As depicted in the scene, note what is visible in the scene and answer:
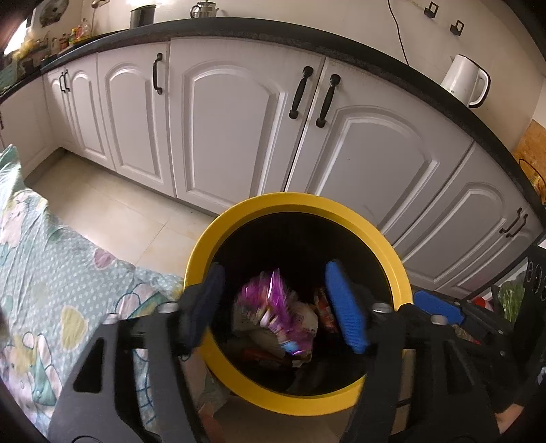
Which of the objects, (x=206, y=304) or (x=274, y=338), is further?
(x=274, y=338)

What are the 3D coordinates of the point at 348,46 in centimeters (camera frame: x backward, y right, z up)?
(-27.6, 14.2, 31.9)

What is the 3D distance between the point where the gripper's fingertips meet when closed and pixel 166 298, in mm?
97

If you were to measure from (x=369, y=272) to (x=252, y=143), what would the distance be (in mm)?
411

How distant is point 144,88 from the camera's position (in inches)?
18.21

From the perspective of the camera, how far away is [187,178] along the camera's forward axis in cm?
68.3

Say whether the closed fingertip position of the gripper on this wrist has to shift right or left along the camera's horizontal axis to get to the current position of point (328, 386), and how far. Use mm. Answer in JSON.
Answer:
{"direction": "right", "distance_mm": 64}

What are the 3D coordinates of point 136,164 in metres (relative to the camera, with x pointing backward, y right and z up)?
(-0.718, -0.563, 0.218)

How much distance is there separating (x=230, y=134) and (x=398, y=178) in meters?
0.45

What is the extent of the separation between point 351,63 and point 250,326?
0.52 meters

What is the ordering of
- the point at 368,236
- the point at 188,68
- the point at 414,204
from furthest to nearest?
the point at 414,204 → the point at 188,68 → the point at 368,236

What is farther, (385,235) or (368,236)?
(385,235)

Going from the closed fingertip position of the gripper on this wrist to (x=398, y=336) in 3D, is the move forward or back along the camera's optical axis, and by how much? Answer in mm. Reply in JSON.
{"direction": "back", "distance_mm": 71}

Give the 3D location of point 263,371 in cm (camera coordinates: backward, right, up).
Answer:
(-29.7, -1.5, -27.3)

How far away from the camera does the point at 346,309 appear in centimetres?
8.9

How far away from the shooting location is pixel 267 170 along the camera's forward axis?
568 mm

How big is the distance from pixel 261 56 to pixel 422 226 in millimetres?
625

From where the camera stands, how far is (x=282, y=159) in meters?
0.53

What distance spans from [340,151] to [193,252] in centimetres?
40.0

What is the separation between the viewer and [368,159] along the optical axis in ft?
1.47

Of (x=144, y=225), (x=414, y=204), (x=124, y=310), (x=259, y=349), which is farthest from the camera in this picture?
(x=144, y=225)

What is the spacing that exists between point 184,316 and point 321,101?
0.45 meters

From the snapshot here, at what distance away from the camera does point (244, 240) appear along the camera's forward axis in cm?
27.5

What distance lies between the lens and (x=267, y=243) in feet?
1.02

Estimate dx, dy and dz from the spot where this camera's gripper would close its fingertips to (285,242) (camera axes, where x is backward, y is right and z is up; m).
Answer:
(-0.193, 0.020, -0.004)

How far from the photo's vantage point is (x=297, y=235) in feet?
1.04
